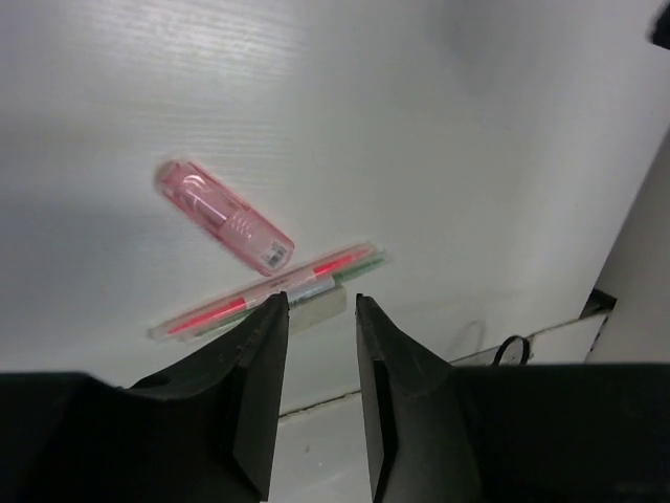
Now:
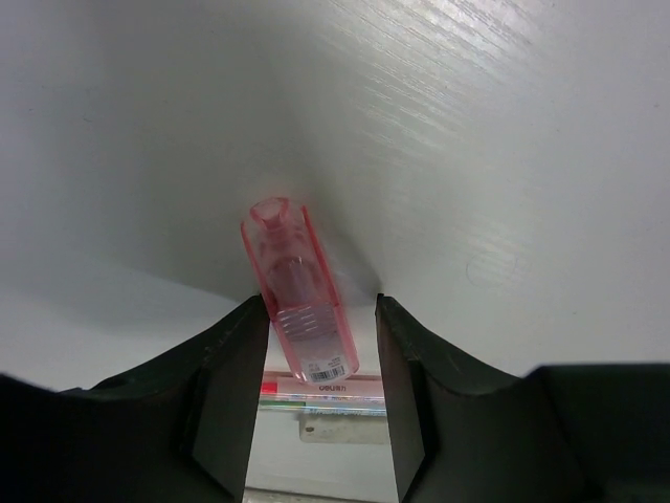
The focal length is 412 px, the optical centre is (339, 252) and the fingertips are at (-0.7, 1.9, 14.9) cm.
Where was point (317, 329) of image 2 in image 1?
[248, 228]
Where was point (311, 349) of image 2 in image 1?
[255, 245]
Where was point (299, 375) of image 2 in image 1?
[261, 267]
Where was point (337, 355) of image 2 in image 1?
[273, 240]
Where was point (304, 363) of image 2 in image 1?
[257, 257]
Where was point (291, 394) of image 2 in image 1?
[256, 298]
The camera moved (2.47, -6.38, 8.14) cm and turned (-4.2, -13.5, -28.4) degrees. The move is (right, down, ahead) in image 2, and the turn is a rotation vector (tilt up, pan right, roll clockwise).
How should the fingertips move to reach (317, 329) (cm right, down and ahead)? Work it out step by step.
Same point in image 1: (248, 228)
Lens distortion: small
Corrected for the turn = (248, 228) rotated by (4.2, 13.5, 28.4) degrees = (372, 183)
Parallax in y = 183 - 329 = -146 px
Pixels from centre = 183 - 252 = -69 px
Depth = (focal length * move down - pixels from centre * move ahead) / parallax = (412 * (-6.38) - (-69) * 8.14) / (-146) = (-2628.56 - (-561.66)) / (-146) = -2066.9 / (-146) = 14.2 cm
Right of the camera = (x - centre x) * depth / focal length = (317 - 339) * 14.2 / 412 = -0.8 cm
Down from the camera = (y - centre y) * depth / focal length = (329 - 252) * 14.2 / 412 = 2.7 cm
Offset = (right, down, depth) - fingertips = (-0.8, 2.7, 14.2) - (-0.7, 1.9, 14.9) = (-0.1, 0.8, -0.7) cm
If I closed now, would that point be between the fingertips? yes
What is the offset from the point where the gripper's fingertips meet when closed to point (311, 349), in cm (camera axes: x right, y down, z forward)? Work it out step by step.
Same point in image 1: (255, 245)
Lens distortion: small
Corrected for the turn = (255, 245) rotated by (4.2, 13.5, 28.4) degrees = (370, 201)
Parallax in y = 201 - 349 = -148 px
Pixels from centre = 201 - 252 = -51 px
Depth = (focal length * move down - pixels from centre * move ahead) / parallax = (412 * (-6.38) - (-51) * 8.14) / (-148) = (-2628.56 - (-415.14)) / (-148) = -2213.42 / (-148) = 15.0 cm
Right of the camera = (x - centre x) * depth / focal length = (311 - 339) * 15.0 / 412 = -1.0 cm
Down from the camera = (y - centre y) * depth / focal length = (349 - 252) * 15.0 / 412 = 3.5 cm
Offset = (right, down, depth) - fingertips = (-1.0, 3.5, 15.0) - (-0.7, 1.9, 14.9) = (-0.3, 1.6, 0.1) cm
If I closed now, would that point be between the fingertips? maybe
